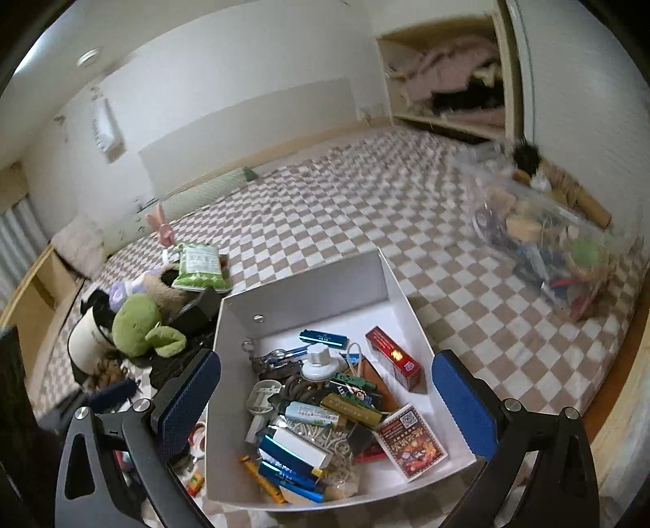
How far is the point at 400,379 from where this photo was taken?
30.7 centimetres

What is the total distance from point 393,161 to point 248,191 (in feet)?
2.065

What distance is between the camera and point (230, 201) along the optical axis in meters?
0.997

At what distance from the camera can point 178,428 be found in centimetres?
6.5

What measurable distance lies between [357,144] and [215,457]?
1280 millimetres

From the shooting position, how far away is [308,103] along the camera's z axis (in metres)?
1.076

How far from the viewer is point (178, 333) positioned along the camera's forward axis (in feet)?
1.418

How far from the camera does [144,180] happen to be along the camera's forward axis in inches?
38.82

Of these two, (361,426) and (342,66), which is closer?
(361,426)

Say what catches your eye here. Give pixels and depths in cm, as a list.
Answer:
- red carton [392, 358]: 29.6 cm
- white open box [308, 293]: 40.0 cm
- green plush toy [137, 325]: 43.2 cm
- card pack [410, 440]: 23.1 cm
- white round cap [319, 360]: 31.1 cm

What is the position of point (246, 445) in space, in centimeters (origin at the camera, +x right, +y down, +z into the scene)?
(-11.1, 22.9, 27.8)

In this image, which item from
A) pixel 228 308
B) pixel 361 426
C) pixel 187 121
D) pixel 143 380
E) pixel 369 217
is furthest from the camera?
pixel 187 121

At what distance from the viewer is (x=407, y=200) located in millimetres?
675

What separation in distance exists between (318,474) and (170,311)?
50.8 cm

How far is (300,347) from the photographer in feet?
1.364

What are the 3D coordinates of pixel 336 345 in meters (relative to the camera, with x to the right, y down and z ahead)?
(0.015, 0.104, 0.389)

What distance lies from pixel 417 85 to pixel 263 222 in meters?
1.006

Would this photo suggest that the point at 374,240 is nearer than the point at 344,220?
Yes
